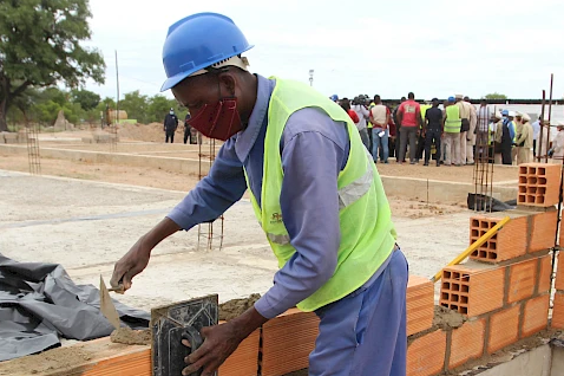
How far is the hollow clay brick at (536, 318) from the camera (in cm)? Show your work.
Endpoints: (547, 294), (521, 337)
Real size: about 34.3 cm
Apparent size = sqrt((547 - 521)^2 + (337 - 294)^2) = 50 px
Focal length: about 680 px
Depth = focal length * real size / apparent size = 680 * 34.3 / 50 = 466.5 cm
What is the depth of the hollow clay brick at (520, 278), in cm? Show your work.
Endpoints: (538, 259), (507, 303)
Real size: about 34.9 cm
Apparent size = sqrt((538 - 507)^2 + (303 - 259)^2) = 54 px
Depth = focal length * real size / apparent size = 680 * 34.9 / 54 = 439.5 cm
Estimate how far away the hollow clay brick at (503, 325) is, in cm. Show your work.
Endpoints: (519, 304), (487, 353)
Real size: about 36.8 cm
Apparent size = sqrt((519 - 487)^2 + (353 - 304)^2) = 59 px
Depth = focal length * real size / apparent size = 680 * 36.8 / 59 = 424.1 cm
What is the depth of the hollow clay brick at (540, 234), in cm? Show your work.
Endpoints: (545, 211), (540, 250)
Real size: about 26.1 cm
Apparent size = sqrt((545 - 540)^2 + (250 - 211)^2) = 39 px
Depth = focal length * real size / apparent size = 680 * 26.1 / 39 = 455.1 cm
